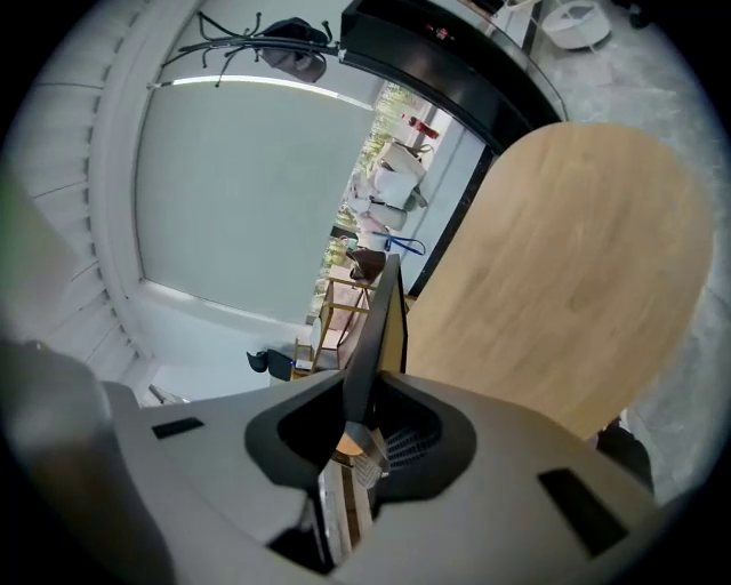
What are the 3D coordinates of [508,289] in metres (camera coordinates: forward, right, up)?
(0.287, 0.285, 0.000)

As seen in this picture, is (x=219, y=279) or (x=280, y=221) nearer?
(x=280, y=221)

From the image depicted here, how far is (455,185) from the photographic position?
89.1 centimetres

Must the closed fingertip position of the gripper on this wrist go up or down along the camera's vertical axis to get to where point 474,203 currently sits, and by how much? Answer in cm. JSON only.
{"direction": "up", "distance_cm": 29.8}

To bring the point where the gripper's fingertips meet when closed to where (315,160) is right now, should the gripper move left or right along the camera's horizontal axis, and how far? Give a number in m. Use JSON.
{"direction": "left", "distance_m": 0.304}

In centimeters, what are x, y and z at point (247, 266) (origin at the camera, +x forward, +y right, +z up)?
(118.3, -92.9, 17.8)

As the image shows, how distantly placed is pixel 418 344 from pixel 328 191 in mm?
1034

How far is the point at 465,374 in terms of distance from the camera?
12.94 inches

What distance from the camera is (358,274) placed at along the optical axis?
110.5 cm

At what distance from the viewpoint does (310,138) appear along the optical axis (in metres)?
0.815

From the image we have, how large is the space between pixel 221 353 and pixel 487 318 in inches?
80.79

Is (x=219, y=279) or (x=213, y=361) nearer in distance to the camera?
(x=219, y=279)

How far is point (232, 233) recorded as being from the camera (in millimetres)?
1027

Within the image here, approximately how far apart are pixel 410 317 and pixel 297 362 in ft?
2.870

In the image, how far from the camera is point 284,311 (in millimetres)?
1467

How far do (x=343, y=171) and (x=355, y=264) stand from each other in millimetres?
601

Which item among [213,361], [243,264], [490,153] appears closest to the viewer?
[490,153]

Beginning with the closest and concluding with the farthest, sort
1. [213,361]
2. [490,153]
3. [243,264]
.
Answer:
[490,153], [243,264], [213,361]

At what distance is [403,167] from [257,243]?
108.8 cm

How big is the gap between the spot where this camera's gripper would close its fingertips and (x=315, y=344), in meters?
0.991

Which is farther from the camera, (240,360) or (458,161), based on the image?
(240,360)

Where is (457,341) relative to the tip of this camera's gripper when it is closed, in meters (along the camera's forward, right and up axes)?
(0.270, 0.226, -0.071)

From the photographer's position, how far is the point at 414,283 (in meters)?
1.241

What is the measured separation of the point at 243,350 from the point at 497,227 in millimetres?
1897

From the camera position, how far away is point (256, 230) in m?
1.058

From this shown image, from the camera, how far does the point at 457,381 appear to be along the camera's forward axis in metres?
0.340

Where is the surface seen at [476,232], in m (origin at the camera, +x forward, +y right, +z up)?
(0.394, 0.289, 0.150)
